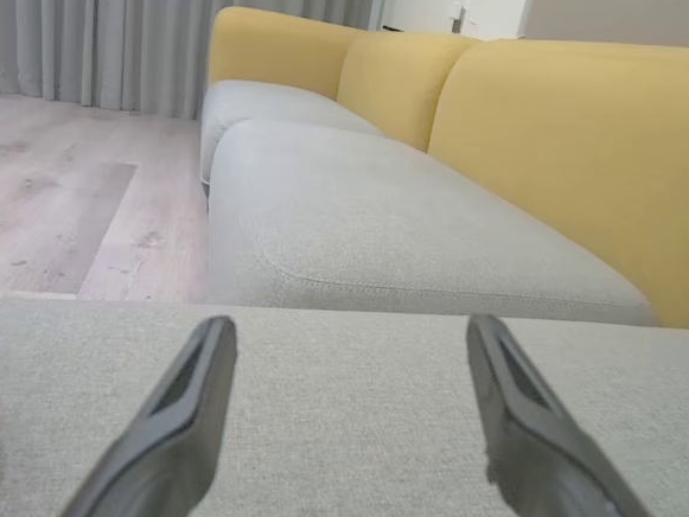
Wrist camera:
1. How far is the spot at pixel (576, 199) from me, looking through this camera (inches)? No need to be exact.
41 inches
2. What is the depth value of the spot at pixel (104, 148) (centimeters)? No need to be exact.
246 centimeters
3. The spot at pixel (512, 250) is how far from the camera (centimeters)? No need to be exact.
78 centimeters
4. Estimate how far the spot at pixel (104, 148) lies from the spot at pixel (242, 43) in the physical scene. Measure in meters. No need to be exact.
0.78 meters
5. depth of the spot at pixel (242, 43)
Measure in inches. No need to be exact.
106 inches
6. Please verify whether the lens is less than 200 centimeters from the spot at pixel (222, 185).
Yes
